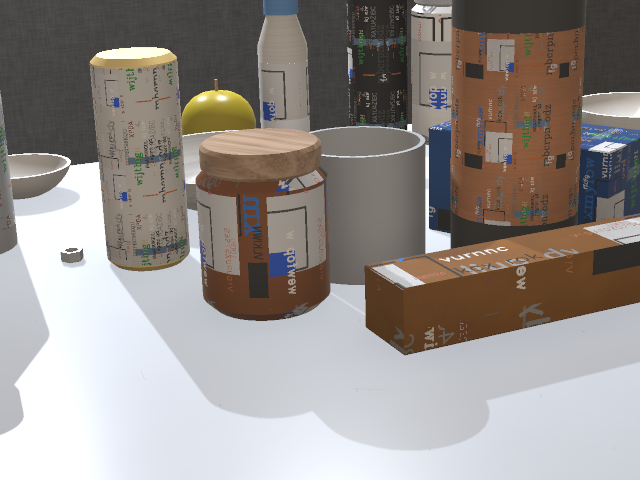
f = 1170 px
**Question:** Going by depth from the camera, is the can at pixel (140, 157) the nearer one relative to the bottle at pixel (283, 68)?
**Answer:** yes

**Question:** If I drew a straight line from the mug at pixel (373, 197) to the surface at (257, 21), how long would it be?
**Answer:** 123.5 inches

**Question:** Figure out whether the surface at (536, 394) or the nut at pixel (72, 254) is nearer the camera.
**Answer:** the surface at (536, 394)

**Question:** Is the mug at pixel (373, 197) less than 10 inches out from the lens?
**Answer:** no

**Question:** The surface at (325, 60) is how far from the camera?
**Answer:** 152.7 inches

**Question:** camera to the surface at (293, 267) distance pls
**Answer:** 25.2 inches

